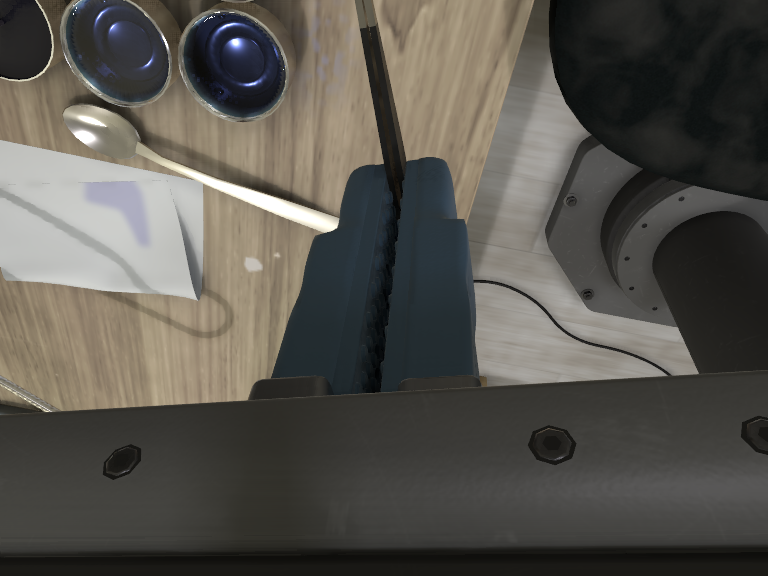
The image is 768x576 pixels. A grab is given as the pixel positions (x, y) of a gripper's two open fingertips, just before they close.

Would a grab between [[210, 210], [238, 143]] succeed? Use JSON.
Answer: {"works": true}

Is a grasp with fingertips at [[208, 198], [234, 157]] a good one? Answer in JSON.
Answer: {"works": true}

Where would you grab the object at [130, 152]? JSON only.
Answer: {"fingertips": [[184, 192], [203, 137]]}

